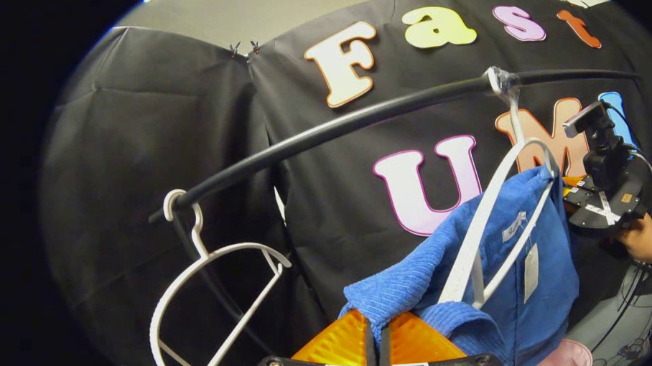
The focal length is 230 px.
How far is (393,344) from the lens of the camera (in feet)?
0.247

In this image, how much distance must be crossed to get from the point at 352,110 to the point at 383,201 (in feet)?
1.099

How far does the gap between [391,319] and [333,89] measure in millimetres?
741

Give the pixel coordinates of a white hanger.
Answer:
(477,245)

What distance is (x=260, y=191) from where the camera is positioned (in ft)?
2.315

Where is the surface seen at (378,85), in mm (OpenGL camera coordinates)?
(144, 345, -641)

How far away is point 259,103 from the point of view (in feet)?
2.655

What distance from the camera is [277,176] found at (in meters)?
0.780

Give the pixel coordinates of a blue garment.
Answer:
(527, 260)

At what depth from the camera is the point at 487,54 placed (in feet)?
1.542

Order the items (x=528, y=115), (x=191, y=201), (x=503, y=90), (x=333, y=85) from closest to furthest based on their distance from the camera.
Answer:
(x=503, y=90) < (x=191, y=201) < (x=528, y=115) < (x=333, y=85)

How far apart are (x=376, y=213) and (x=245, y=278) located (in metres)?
0.447

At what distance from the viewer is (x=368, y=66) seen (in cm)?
64.0

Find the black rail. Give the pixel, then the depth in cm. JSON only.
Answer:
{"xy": [347, 124], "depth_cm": 18.5}

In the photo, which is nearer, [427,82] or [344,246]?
[427,82]

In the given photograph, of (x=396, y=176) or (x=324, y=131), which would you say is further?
(x=396, y=176)

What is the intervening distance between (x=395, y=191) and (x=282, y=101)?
531mm

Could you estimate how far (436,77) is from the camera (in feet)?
1.823

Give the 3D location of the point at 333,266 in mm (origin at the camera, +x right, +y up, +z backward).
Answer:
(16, -322, -738)

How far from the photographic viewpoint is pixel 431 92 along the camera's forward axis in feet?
0.554
